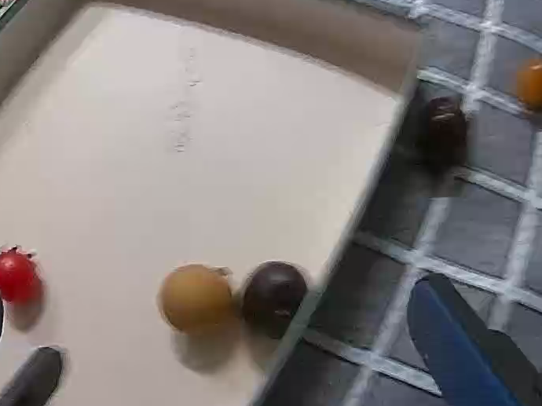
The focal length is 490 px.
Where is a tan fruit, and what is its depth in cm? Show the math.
Position in the image: (195, 298)
Endpoints: (158, 305), (235, 295)
Span in the image = √((235 − 158)² + (305 − 295)²) = 78 px
True span ≈ 2.7 cm
Depth = focal length × true span / span in the image = 490 × 2.7 / 78 = 17.0 cm
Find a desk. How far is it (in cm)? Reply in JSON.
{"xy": [489, 250], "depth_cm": 16.2}
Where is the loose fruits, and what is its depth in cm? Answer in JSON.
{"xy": [540, 84], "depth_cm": 17.4}
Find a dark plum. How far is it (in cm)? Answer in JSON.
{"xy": [274, 298], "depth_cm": 15.3}
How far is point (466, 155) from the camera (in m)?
0.183
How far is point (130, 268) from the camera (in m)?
0.192
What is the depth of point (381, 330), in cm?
16.0
